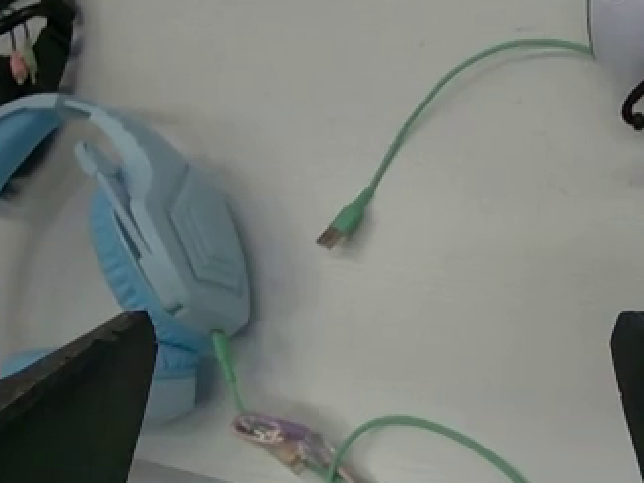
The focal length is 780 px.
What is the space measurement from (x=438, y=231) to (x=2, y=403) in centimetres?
33.3

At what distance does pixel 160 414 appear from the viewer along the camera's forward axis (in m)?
0.430

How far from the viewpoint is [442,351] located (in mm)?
402

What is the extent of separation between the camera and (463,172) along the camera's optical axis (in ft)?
1.372

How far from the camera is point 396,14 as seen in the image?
465 mm

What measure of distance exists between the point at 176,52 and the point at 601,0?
331 millimetres

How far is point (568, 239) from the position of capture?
379mm

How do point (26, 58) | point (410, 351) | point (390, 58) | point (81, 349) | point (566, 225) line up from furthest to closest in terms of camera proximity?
point (26, 58)
point (390, 58)
point (410, 351)
point (566, 225)
point (81, 349)

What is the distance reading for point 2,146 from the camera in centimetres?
50.4

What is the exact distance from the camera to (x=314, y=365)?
44.0 cm

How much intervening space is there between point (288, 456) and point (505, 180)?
0.184m

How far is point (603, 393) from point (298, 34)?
0.292 metres

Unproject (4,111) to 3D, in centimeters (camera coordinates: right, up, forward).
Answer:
(-19.1, 7.9, 48.3)

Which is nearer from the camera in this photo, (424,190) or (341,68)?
(424,190)

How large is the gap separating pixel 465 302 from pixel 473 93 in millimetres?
117

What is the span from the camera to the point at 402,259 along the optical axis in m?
0.426

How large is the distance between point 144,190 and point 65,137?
0.674ft

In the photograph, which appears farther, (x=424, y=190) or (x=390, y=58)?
(x=390, y=58)

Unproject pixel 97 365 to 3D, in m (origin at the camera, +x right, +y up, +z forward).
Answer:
(-0.035, -0.019, 0.127)

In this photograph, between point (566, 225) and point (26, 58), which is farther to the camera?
point (26, 58)

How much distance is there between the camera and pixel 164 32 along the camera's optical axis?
1.859ft

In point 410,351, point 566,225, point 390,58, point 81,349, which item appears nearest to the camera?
point 81,349

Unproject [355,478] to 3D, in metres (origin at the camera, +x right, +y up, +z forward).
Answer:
(0.018, -0.124, 0.412)
